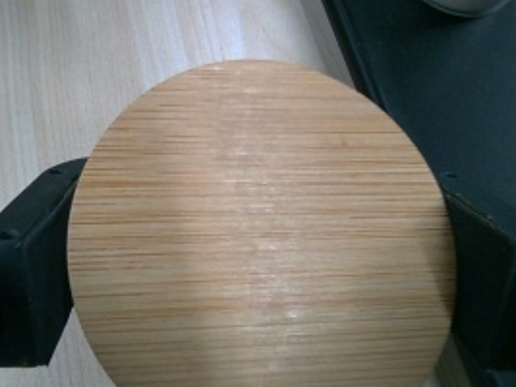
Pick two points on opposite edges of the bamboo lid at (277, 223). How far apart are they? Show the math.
True span: about 6.9 cm
Edges: (70, 223), (447, 223)
Span in pixels = 447 - 70 = 377 px
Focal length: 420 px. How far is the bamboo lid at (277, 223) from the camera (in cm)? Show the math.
Distance = focal length * true span / span in pixels = 420 * 6.9 / 377 = 7.7 cm
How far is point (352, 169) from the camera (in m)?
0.078
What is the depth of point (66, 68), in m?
0.226
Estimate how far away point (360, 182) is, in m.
0.077
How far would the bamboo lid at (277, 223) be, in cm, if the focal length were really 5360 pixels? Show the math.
Distance = focal length * true span / span in pixels = 5360 * 6.9 / 377 = 98.1 cm
